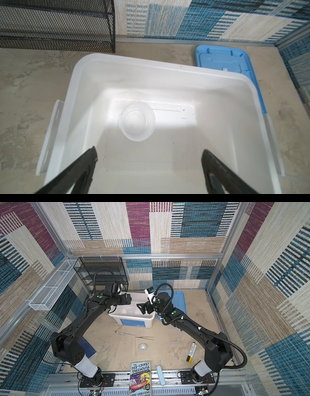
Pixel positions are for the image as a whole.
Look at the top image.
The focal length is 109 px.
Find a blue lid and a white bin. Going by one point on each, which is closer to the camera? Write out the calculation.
Blue lid: at (235, 61), depth ≈ 44.5 cm
White bin: at (151, 64), depth ≈ 18.6 cm
Comparison: 18.6 < 44.5
Answer: white bin
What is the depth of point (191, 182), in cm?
30.4
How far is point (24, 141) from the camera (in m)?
0.266
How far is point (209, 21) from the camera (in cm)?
40.2
